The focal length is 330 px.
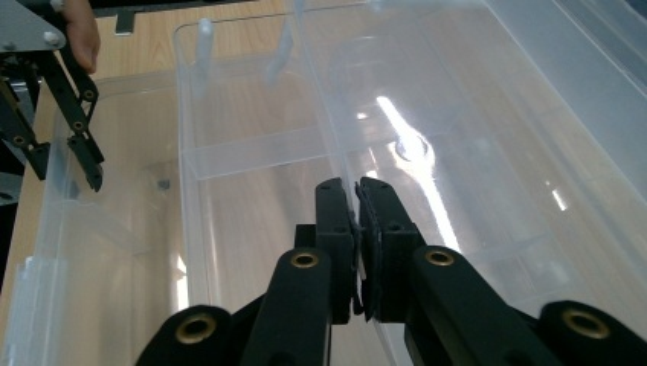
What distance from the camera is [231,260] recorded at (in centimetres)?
28.7

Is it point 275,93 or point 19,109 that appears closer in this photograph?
point 19,109

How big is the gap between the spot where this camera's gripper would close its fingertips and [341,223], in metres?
0.030

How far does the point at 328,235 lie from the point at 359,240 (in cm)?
1.1

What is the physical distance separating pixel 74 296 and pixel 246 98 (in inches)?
9.70

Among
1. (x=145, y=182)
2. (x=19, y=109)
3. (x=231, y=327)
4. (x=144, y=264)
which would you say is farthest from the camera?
(x=145, y=182)

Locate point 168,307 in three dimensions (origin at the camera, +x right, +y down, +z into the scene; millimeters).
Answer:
(-125, 101, 267)

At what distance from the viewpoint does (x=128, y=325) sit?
258mm

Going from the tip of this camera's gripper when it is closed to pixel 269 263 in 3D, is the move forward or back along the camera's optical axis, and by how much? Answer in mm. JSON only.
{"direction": "forward", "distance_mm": 175}

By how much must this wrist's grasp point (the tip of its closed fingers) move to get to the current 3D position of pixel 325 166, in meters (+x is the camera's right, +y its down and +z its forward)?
(-0.006, -0.023, 0.227)

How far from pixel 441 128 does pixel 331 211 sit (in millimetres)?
300

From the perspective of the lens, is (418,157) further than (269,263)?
Yes

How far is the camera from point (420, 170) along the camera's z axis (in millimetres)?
331

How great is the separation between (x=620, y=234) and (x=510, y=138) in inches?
5.28

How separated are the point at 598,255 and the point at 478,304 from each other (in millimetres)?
341

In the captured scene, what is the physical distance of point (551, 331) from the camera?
5.3cm

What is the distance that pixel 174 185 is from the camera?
12.65 inches

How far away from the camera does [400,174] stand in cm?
32.7

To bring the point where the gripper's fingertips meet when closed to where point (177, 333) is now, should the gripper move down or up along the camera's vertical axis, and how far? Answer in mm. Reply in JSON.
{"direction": "down", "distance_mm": 18}

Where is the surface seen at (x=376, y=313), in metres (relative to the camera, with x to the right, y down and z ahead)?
(0.013, 0.032, 0.082)

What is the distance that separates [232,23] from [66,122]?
0.286 m

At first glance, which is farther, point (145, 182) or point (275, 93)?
point (275, 93)

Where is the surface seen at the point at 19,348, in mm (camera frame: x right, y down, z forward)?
(-148, 81, 162)

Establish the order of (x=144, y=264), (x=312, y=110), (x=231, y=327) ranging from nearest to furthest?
(x=231, y=327)
(x=144, y=264)
(x=312, y=110)

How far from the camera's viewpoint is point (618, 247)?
309 mm

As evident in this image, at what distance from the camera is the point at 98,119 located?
35.7 centimetres

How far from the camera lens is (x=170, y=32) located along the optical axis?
43.1 centimetres
